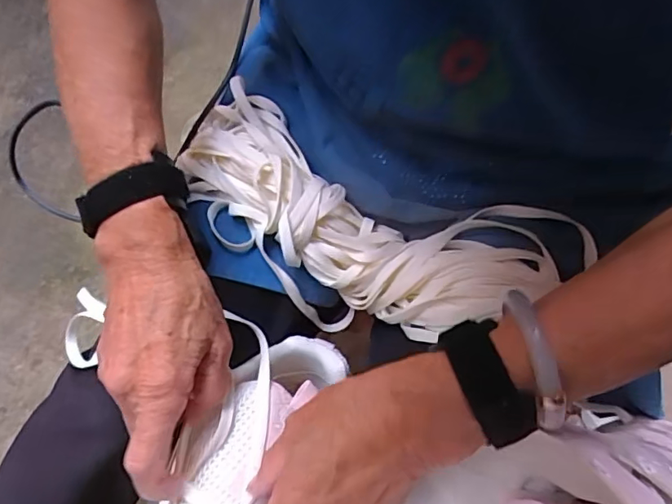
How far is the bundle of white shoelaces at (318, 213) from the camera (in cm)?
39.2
